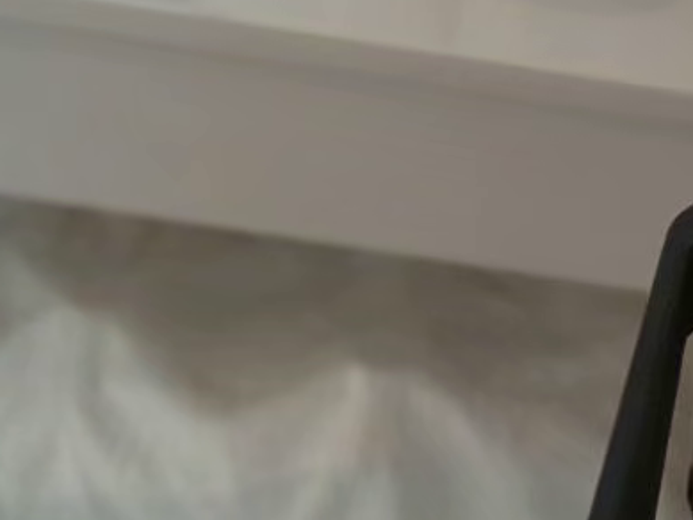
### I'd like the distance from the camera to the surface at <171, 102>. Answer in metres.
0.525 m from the camera.

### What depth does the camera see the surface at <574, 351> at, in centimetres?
Its depth is about 76.6 cm.

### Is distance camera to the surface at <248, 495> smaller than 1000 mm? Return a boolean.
True

